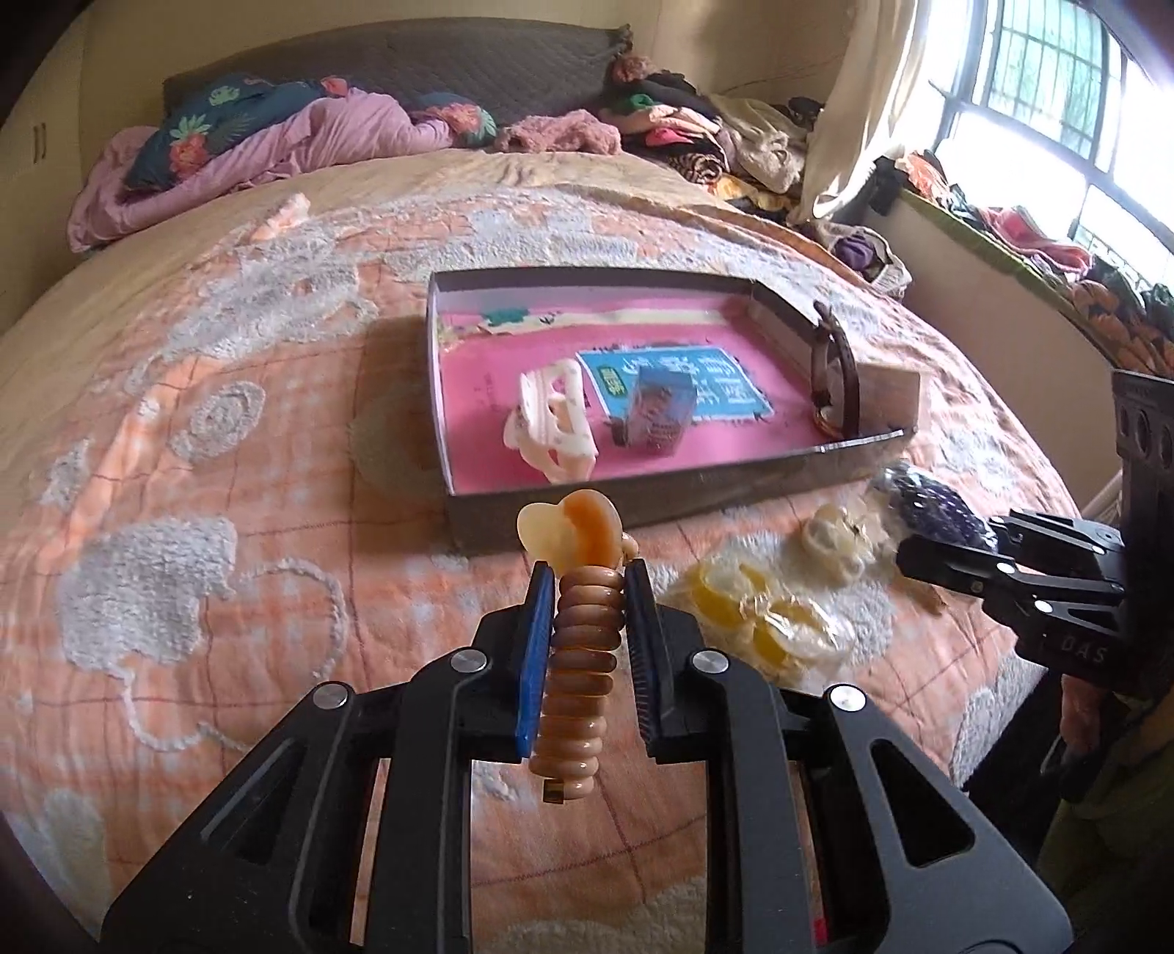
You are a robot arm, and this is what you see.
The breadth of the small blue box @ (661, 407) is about 3 cm.
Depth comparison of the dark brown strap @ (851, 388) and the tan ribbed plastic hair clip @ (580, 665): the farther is the dark brown strap.
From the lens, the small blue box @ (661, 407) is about 23 cm away.
